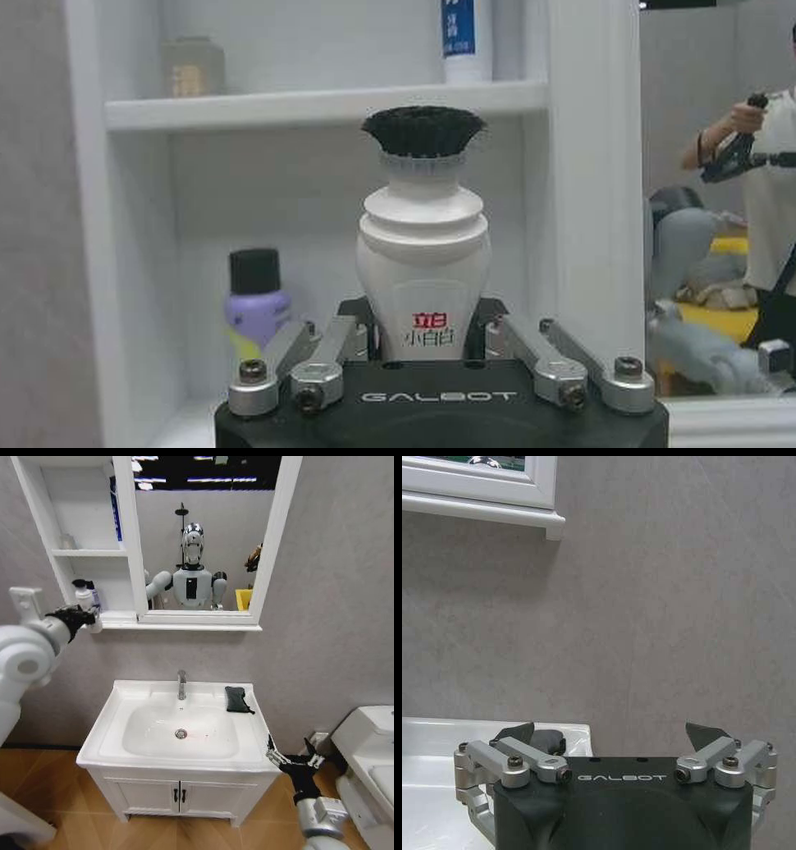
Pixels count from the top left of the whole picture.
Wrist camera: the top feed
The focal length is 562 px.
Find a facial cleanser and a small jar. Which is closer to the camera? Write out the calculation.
Facial cleanser: at (424, 256), depth ≈ 17.4 cm
Small jar: at (191, 66), depth ≈ 35.1 cm
Compare the depths: 17.4 < 35.1
Answer: facial cleanser
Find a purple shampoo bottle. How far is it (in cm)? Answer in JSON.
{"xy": [257, 304], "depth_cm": 36.3}
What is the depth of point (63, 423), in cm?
44.4
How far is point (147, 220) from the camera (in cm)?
37.7
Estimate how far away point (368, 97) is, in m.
0.319
